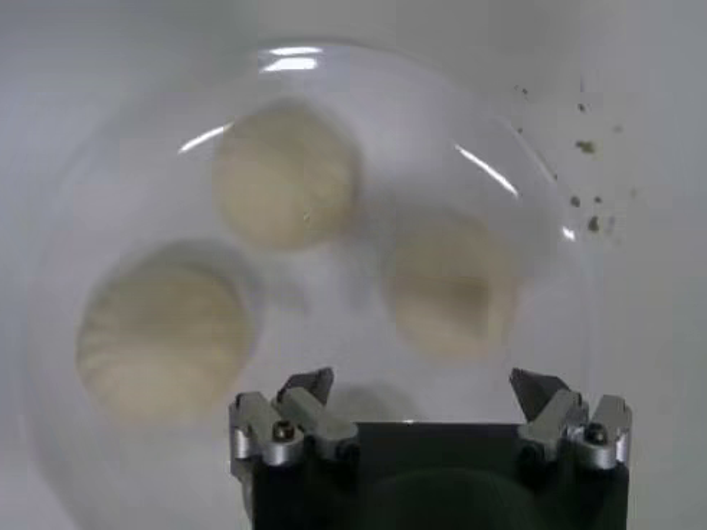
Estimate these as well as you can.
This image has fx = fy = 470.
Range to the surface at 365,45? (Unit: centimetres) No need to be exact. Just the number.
31

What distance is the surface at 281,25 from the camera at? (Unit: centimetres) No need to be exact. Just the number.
31

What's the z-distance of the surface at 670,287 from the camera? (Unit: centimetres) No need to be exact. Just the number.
30

